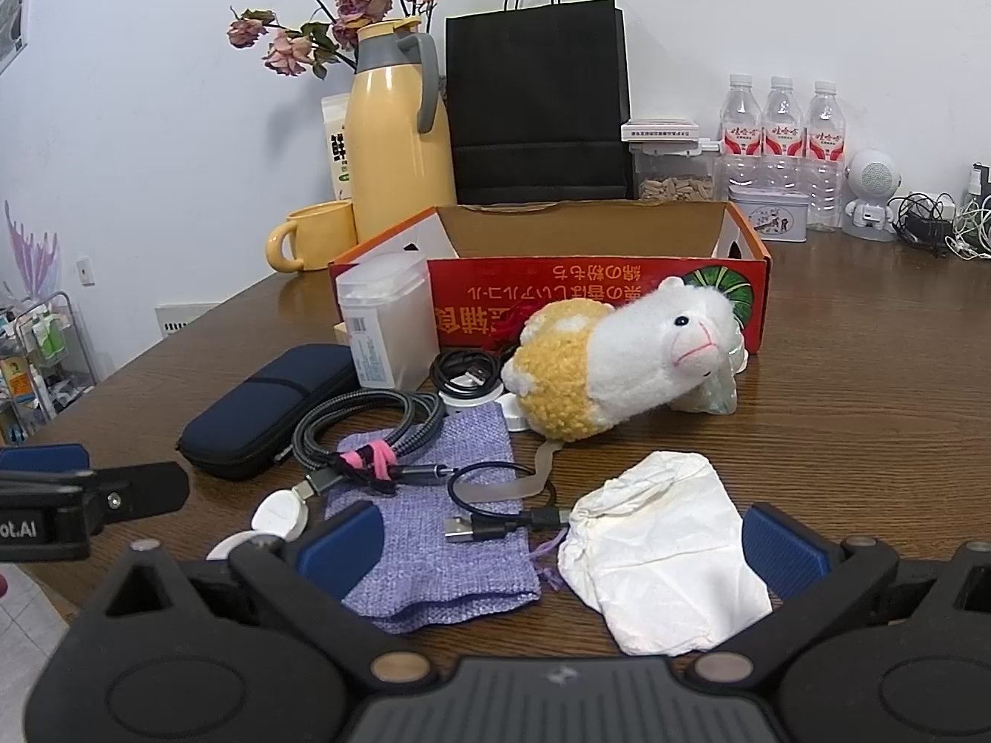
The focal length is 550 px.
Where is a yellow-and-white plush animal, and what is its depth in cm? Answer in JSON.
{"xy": [590, 365], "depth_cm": 26.4}
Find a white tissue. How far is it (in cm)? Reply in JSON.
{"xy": [652, 555], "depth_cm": 20.9}
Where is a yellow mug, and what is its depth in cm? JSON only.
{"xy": [323, 231], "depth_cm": 65.2}
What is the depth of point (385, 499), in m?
0.254
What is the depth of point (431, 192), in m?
0.652
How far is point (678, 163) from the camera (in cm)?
67.5
